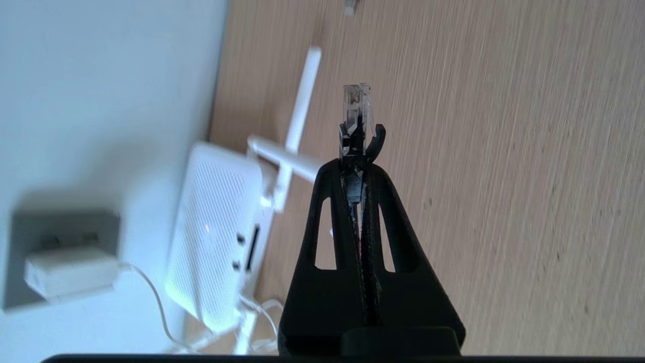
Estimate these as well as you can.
- Ignore everything else; how wide is the adapter? Use mm.
= 46
- Which lies at a shorter distance from the camera: the adapter or the router?
= adapter
